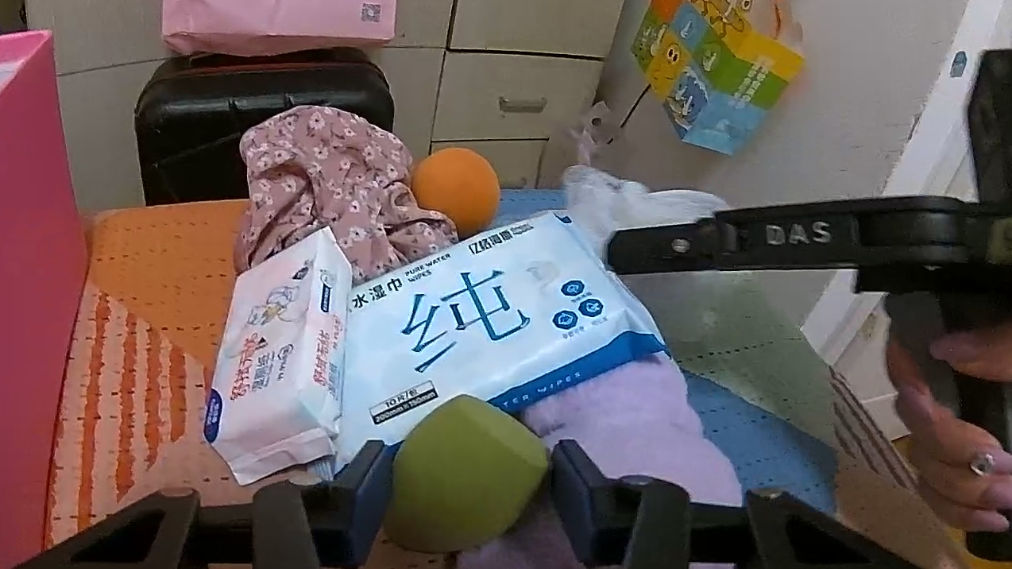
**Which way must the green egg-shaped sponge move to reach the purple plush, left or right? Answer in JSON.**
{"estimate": "right"}

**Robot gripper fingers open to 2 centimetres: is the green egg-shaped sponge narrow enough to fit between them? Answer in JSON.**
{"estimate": false}

